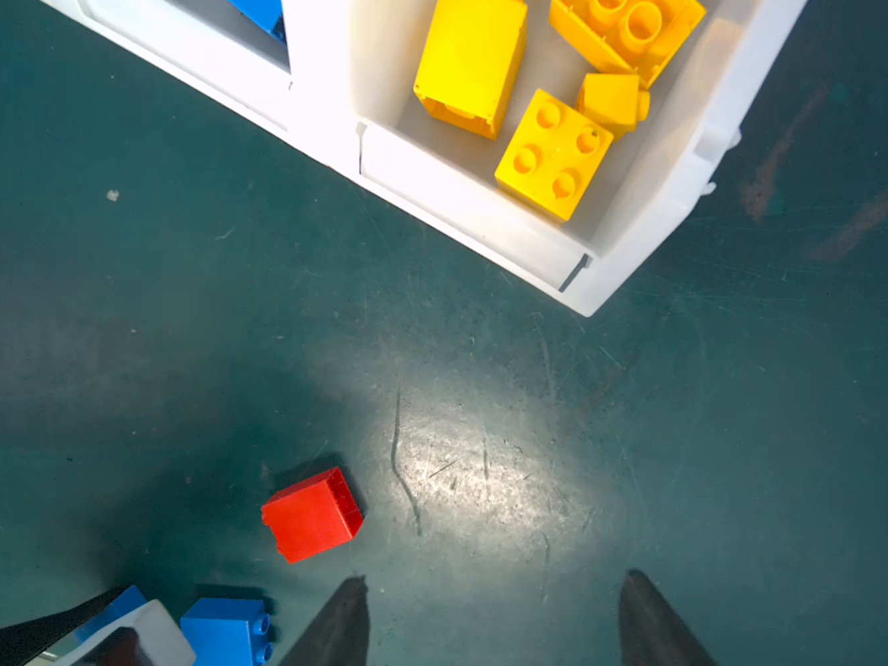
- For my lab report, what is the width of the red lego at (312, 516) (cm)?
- 4.4 cm
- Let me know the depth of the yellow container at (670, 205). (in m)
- 0.129 m
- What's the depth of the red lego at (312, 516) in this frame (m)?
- 0.223 m
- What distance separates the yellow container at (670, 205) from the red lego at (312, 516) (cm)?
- 20.2 cm
